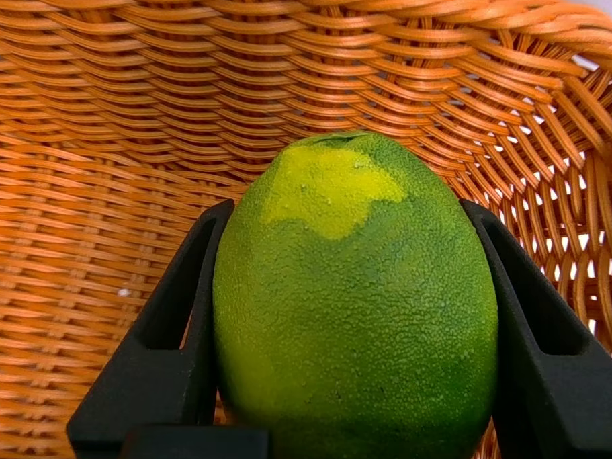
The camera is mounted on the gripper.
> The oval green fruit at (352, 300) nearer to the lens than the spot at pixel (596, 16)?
yes
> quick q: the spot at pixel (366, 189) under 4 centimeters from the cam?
no
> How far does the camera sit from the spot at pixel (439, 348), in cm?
8.0 centimeters, roughly.
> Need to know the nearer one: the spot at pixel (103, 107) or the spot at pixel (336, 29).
That would be the spot at pixel (336, 29).
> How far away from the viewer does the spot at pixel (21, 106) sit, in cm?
16.6 centimeters.
